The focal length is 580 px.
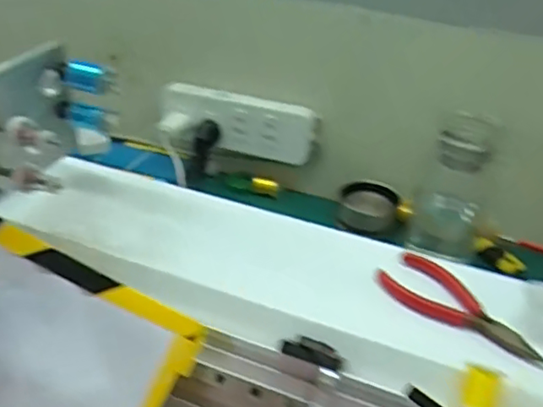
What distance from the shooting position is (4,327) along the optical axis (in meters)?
0.41

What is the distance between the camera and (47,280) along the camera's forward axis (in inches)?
16.63

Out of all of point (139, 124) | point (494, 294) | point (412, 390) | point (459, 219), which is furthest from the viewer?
point (139, 124)

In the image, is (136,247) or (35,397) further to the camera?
(136,247)

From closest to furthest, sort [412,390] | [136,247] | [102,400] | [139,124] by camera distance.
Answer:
[412,390] → [102,400] → [136,247] → [139,124]

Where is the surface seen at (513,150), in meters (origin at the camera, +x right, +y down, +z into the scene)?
(0.338, -0.074, 0.830)

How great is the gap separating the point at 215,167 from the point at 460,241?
0.34m

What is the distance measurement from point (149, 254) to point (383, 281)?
0.625 ft

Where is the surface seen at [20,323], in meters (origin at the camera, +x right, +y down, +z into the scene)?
(-0.178, 0.086, 0.409)

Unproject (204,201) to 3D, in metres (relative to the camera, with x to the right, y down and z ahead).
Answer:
(-0.060, -0.002, 0.520)

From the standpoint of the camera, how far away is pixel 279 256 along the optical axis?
49.4 cm

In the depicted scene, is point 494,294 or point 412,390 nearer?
point 412,390

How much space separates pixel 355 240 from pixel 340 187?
272 millimetres

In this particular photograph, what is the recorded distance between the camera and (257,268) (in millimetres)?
490

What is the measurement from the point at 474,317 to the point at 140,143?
22.21 inches

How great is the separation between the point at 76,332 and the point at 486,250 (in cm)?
48.0

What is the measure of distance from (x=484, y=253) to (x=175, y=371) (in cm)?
44.3

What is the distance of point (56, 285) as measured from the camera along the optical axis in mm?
420

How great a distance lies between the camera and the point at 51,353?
1.309ft

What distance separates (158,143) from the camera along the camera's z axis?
0.82m

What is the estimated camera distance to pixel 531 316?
0.42 m

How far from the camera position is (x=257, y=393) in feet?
1.26

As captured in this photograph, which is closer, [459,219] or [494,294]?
[494,294]
